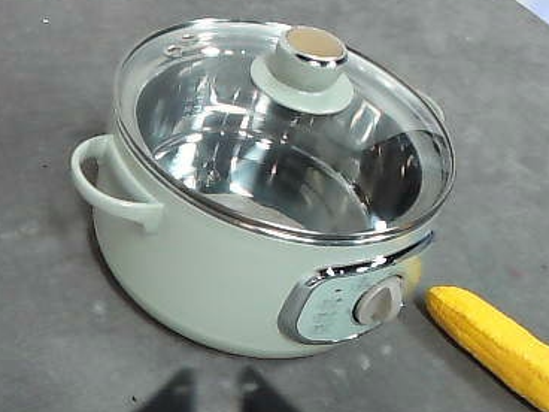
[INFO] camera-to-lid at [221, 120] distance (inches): 21.4
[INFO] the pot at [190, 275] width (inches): 8.8
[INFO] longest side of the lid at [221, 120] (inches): 9.4
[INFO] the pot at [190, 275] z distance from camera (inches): 16.6
